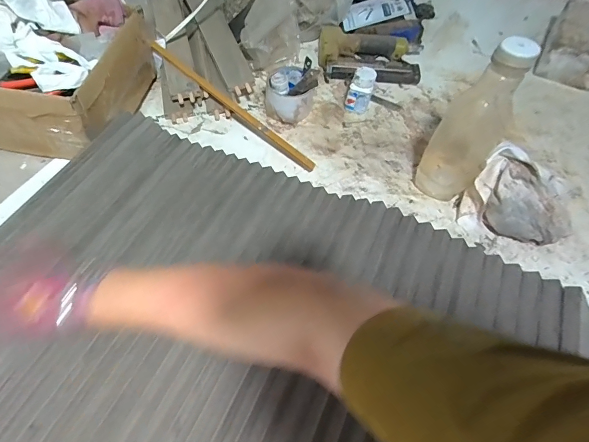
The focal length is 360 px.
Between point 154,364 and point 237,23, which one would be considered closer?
point 154,364

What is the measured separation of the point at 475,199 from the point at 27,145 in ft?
2.22

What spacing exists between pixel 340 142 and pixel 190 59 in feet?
1.07

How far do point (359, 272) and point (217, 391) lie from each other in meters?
0.20

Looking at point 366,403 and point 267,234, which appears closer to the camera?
point 366,403

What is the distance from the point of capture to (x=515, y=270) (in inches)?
17.75

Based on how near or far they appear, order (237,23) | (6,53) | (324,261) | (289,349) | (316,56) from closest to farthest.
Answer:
(289,349)
(324,261)
(6,53)
(237,23)
(316,56)

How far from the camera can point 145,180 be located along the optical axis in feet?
1.54

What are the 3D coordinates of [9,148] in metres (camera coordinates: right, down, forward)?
(-0.456, -0.117, 0.535)

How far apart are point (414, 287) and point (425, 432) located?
244 mm

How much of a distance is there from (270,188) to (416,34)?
0.56 meters

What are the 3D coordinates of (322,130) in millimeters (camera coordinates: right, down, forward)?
(47, -161, 654)

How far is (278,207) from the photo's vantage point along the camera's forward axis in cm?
46.7

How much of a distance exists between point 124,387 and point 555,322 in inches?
18.05

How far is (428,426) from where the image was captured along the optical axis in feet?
0.62

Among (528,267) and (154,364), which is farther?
(528,267)

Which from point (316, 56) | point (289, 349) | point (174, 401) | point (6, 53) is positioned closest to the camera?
point (289, 349)

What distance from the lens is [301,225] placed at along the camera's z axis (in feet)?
1.49

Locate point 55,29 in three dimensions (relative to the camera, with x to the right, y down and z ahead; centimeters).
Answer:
(-39.0, -31.2, 55.3)

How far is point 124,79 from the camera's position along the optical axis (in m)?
0.56

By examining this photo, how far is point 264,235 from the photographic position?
442 millimetres

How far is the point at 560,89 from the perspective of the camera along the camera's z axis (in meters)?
0.75

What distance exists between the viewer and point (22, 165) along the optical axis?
20.78 inches
